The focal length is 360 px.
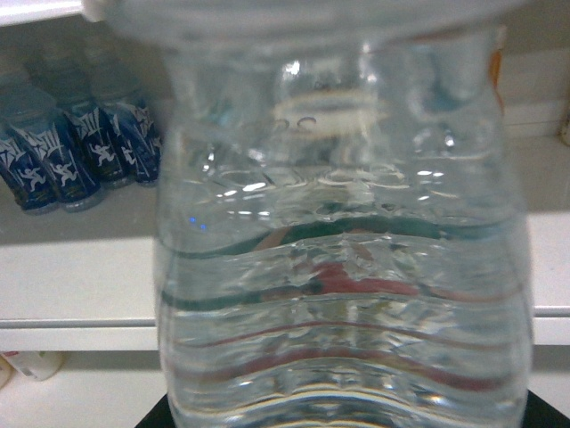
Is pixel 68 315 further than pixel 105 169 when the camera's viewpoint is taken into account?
No

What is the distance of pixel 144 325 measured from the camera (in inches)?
13.93

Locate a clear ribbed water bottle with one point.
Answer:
(343, 267)

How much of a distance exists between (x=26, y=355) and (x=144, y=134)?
1.465ft

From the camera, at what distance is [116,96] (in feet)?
1.627

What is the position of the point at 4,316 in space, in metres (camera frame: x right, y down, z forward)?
(-0.314, 0.104, 0.386)

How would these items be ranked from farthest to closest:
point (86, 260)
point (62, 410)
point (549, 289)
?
point (62, 410) > point (86, 260) > point (549, 289)

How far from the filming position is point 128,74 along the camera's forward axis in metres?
0.499

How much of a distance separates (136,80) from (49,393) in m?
0.575

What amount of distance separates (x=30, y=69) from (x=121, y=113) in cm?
12.5

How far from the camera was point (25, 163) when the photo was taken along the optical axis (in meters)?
0.524

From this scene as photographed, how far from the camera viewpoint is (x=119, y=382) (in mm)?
641

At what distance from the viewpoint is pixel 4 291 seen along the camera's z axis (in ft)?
1.388

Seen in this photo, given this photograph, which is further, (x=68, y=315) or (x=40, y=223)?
(x=40, y=223)

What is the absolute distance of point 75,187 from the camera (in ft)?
1.748

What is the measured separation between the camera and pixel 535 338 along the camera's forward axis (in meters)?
0.300

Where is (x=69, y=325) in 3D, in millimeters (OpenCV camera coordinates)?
(-233, 108, 369)

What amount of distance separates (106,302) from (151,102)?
0.335 meters
